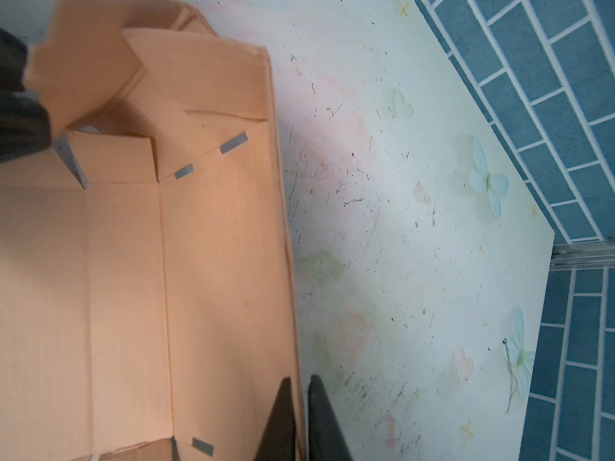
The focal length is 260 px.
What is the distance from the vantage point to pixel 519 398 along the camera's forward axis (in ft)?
1.183

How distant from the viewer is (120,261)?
14.1 cm

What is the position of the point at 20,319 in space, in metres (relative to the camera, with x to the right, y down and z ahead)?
(-0.136, 0.039, 0.117)

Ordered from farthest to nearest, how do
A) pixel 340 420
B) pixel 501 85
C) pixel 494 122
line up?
pixel 494 122
pixel 501 85
pixel 340 420

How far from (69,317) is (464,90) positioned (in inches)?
20.35

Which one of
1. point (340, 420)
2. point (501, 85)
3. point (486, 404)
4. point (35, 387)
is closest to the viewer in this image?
point (35, 387)

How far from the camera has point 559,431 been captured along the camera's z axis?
1.257ft

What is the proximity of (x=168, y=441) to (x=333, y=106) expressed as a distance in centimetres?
28.2

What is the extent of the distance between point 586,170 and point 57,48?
0.612 m

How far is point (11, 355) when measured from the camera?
0.114 metres

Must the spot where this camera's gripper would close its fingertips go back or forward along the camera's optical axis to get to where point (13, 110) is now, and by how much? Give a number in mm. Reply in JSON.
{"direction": "back", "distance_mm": 29}

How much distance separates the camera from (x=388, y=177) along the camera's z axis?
294 mm

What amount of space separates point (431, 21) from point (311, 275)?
1.312 feet

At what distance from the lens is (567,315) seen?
1.555 feet

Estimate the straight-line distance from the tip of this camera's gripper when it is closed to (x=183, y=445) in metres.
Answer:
0.095

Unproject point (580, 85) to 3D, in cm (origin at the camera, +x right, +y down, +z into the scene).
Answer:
(35.2, -17.7, 35.8)

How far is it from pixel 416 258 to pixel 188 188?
0.248 metres

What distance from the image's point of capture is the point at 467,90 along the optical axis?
41.6 centimetres

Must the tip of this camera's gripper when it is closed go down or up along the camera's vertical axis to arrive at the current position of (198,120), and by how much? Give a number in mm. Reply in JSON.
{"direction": "up", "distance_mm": 99}

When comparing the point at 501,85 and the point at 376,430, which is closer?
the point at 376,430

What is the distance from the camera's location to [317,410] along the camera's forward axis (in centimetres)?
7.4

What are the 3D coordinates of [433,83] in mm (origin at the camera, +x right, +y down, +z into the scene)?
(171, -187, 371)

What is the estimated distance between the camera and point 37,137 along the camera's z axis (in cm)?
7.1

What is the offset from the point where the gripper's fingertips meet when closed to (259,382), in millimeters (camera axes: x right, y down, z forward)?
(-16, 6, 15)

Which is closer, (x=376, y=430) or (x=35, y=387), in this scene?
(x=35, y=387)

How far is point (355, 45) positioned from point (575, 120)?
1.103 ft

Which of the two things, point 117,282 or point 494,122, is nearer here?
point 117,282
